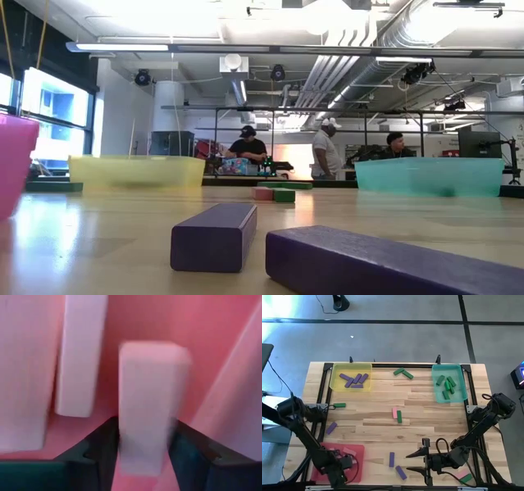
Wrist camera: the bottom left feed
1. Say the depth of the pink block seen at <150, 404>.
8.4 centimetres
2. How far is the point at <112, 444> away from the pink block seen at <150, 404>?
2.6 centimetres
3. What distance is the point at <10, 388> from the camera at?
7.4 centimetres
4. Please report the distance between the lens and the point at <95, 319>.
7.3 centimetres
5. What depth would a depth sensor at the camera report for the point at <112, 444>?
8.0 centimetres
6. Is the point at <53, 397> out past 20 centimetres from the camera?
no
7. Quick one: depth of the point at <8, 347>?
6.9 centimetres
